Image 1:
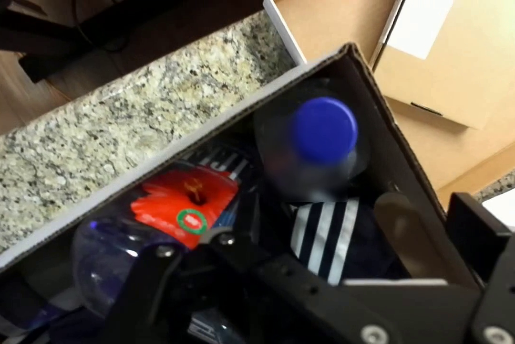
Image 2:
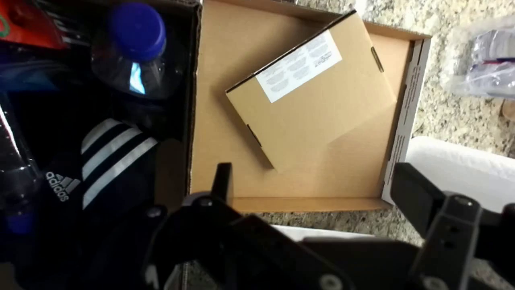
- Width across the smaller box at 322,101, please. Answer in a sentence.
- The true width of the smaller box at 322,101 is 22.0 centimeters.
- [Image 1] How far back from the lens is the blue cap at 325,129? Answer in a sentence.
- The distance from the camera to the blue cap at 325,129 is 15.3 centimeters.
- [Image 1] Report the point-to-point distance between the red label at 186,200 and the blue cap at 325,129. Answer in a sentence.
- Measured in 3D, the distance from the red label at 186,200 to the blue cap at 325,129 is 8.7 centimeters.
